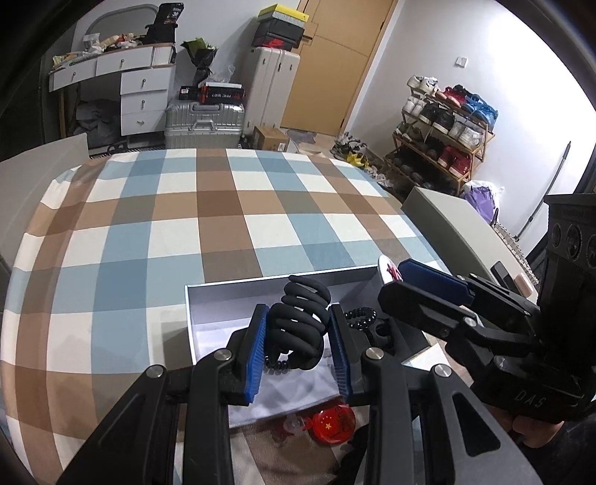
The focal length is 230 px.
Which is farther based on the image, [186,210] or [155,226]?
[186,210]

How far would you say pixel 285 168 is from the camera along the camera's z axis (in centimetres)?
43.5

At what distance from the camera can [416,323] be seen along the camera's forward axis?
9.6 cm

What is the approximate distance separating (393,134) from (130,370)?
182.3cm

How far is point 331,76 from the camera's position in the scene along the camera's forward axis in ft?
5.531

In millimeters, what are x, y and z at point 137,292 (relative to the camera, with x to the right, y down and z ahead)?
(-160, 37, 185)

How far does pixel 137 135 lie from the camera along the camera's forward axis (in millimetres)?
1129

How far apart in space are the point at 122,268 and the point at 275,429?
21.8cm

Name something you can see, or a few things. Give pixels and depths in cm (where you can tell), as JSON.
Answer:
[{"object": "open grey box", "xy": [238, 289], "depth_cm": 16.6}, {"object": "black coil hair tie", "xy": [360, 317]}, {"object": "red flag badge", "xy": [333, 424], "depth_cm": 15.2}]

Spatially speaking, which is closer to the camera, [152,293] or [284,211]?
[152,293]

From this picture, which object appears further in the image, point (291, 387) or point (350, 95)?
point (350, 95)

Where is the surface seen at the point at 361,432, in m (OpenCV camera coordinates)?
(0.054, 0.153, 0.150)

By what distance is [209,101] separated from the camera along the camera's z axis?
39.66 inches

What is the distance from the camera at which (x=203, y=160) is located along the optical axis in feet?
1.246

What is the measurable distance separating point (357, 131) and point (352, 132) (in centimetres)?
7.9

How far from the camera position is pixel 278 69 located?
112.0cm

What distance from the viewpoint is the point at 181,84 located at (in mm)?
1235

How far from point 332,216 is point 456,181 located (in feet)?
4.093
